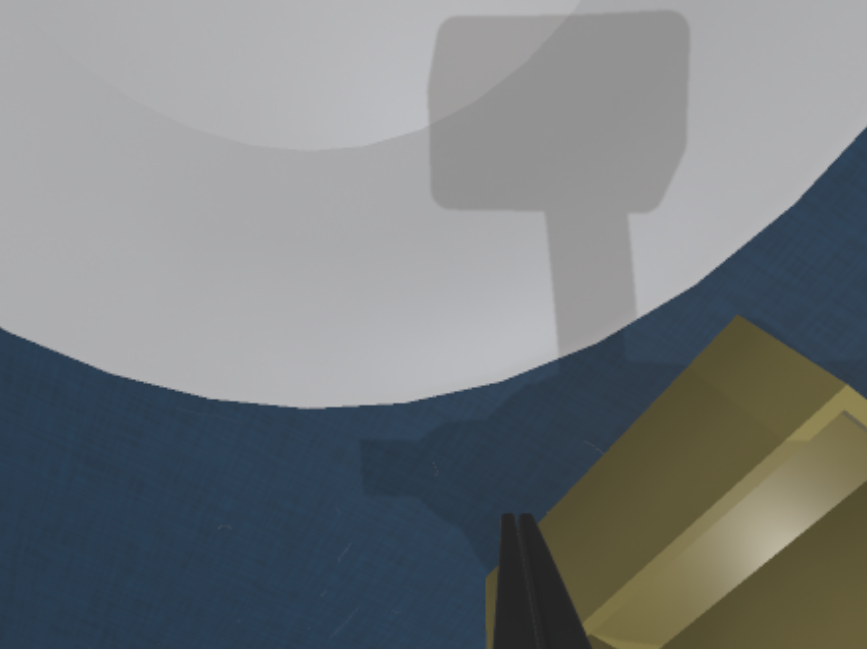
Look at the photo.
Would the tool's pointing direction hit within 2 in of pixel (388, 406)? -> Yes
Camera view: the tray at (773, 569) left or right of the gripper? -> right
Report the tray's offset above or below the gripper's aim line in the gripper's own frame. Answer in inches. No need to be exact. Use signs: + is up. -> -2
